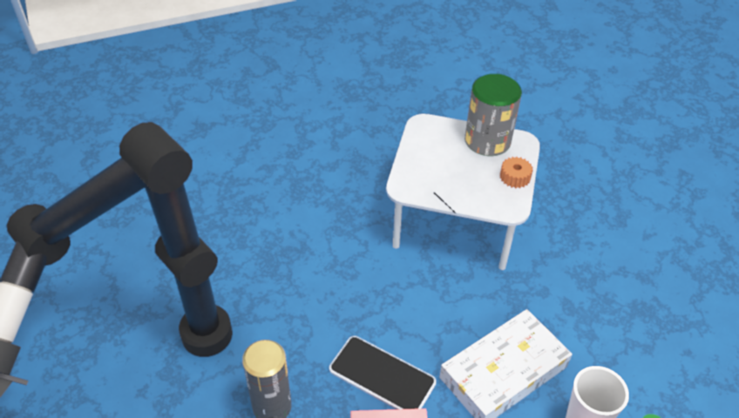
width (the gear at (x=516, y=172)): 45 millimeters.
width (the phone at (x=382, y=374)): 67 millimeters.
the phone at (x=382, y=374) real-world length: 140 millimeters.
measured distance the phone at (x=382, y=374) to the box at (x=505, y=366): 170 millimeters.
